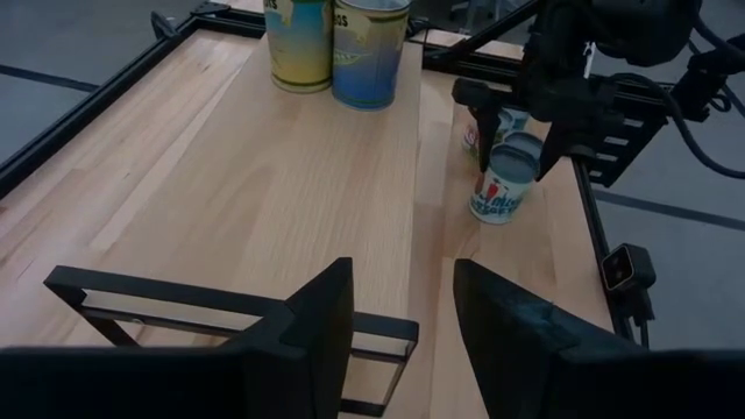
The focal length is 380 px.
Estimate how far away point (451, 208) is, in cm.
50.6
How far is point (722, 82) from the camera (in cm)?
66.0
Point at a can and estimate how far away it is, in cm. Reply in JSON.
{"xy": [368, 19], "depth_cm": 30.9}
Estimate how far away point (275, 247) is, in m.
0.27
